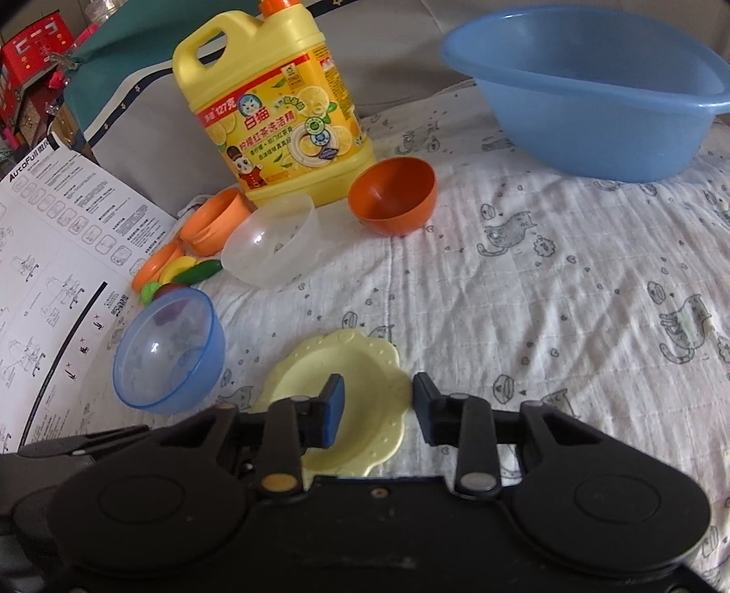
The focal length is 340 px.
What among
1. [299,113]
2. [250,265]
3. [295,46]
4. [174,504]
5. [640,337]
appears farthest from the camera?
[250,265]

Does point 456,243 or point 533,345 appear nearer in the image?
point 533,345

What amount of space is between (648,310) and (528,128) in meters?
0.156

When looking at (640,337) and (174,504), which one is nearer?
(174,504)

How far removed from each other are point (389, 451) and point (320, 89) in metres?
0.272

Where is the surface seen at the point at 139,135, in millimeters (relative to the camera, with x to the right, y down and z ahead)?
(-449, -312, 463)

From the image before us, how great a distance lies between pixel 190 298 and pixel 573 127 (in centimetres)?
30.5

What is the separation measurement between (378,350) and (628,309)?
13.7 centimetres

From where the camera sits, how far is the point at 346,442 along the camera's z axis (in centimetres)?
14.4

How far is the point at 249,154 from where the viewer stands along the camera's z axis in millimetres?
294

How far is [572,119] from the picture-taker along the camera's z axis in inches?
6.56

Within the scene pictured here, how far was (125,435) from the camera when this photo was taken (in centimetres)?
13.4

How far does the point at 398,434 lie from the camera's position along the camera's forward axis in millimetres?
138

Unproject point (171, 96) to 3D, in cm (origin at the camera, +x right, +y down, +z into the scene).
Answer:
(-33.4, -33.1, 39.7)

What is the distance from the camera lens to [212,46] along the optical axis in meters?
0.365

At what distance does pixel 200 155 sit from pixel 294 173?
0.306 meters

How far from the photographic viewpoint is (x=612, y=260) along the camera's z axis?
167 millimetres

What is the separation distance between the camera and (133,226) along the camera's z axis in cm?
53.0

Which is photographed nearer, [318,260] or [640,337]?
[640,337]

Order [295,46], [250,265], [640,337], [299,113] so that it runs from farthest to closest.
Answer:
[250,265] > [299,113] > [295,46] > [640,337]

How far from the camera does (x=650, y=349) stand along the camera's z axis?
0.419 ft

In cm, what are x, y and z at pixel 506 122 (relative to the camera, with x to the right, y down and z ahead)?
(10.6, -14.9, 23.9)

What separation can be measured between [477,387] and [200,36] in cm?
36.8
